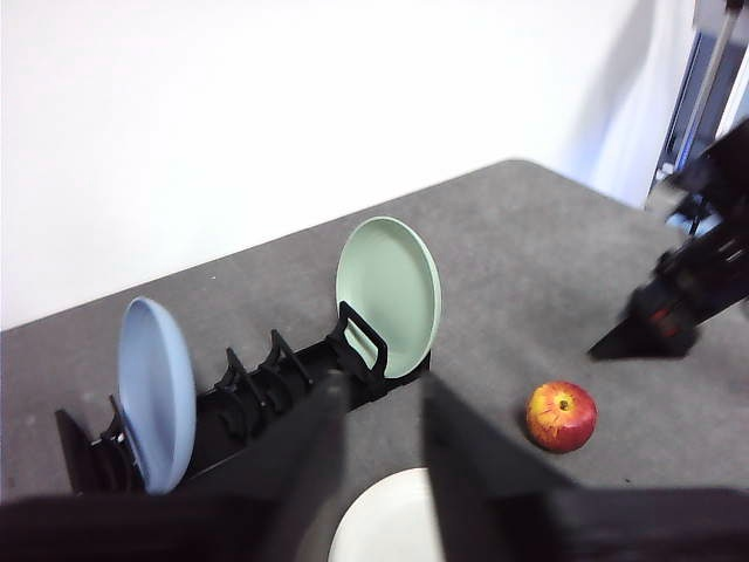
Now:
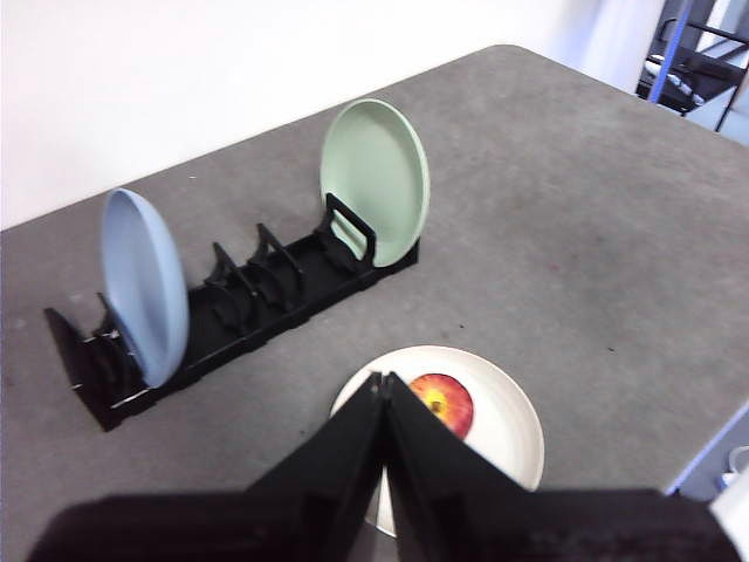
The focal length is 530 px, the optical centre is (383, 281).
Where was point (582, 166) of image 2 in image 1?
[593, 281]
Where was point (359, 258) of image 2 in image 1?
[370, 367]
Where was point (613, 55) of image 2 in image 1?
[624, 168]
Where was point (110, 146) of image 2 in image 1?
[139, 247]
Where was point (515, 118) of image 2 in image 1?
[527, 231]
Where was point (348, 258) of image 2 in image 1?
[359, 366]
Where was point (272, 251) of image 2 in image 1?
[283, 357]
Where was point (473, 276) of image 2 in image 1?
[484, 391]
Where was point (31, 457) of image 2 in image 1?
out of view
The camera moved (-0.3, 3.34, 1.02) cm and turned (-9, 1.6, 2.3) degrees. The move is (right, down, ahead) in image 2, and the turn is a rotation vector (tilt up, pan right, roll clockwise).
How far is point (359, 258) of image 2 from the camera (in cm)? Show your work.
Match in image 1: (370, 367)
Lens distortion: small
Corrected for the turn = (370, 367) rotated by (9, -1.6, -2.3) degrees = (357, 284)
Parallax in y = 284 - 258 = 26 px
Pixels from centre = 284 - 281 = 3 px
Depth = (focal length × move down - pixels from centre × move ahead) / parallax = (530 × 3.34 - 3 × 1.02) / 26 = (1770.2 - 3.06) / 26 = 1767.14 / 26 = 68.0 cm
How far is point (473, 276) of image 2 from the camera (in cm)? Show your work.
Match in image 1: (484, 391)
Lens distortion: small
Corrected for the turn = (484, 391) rotated by (9, -1.6, -2.3) degrees = (470, 302)
Parallax in y = 302 - 276 = 26 px
Pixels from centre = 302 - 281 = 21 px
Depth = (focal length × move down - pixels from centre × move ahead) / parallax = (530 × 3.34 - 21 × 1.02) / 26 = (1770.2 - 21.42) / 26 = 1748.78 / 26 = 67.3 cm
